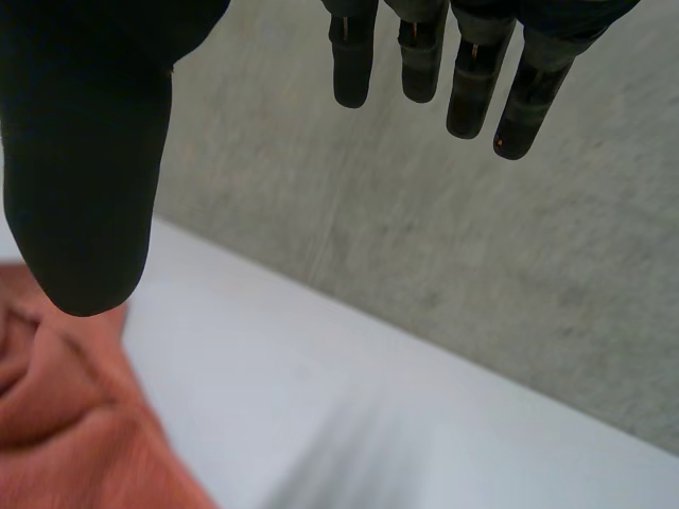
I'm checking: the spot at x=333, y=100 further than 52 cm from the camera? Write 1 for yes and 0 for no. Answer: 1
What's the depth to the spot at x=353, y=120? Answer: 68.7 cm.
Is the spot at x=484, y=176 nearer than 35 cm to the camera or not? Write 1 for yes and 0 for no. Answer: 0
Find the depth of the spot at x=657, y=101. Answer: 54.0 cm.
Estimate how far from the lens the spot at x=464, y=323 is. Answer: 67.5 cm.
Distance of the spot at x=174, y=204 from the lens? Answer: 84.3 cm.
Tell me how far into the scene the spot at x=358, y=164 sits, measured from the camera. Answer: 69.6 cm.
